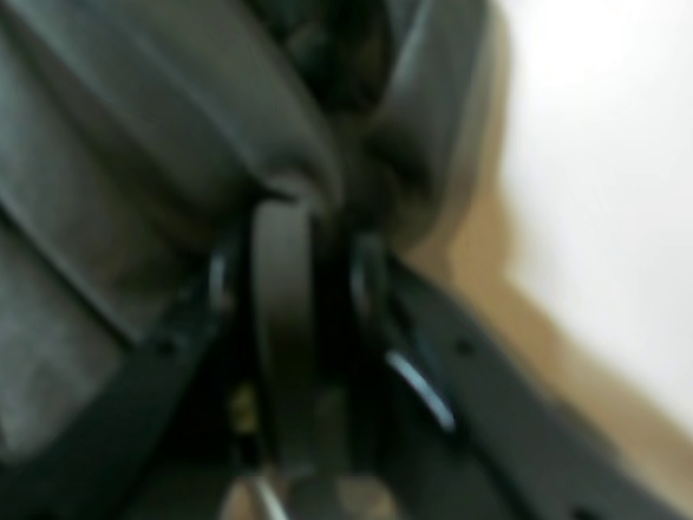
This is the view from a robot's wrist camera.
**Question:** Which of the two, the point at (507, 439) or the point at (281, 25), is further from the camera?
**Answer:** The point at (281, 25).

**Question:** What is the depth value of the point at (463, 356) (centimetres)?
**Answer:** 7.9 cm.

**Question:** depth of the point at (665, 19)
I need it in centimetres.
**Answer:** 9.7 cm.

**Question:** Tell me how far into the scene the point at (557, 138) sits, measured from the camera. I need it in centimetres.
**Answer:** 10.7 cm.

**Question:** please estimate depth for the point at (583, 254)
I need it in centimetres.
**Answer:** 10.3 cm.

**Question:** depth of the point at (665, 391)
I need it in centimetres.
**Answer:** 9.4 cm.

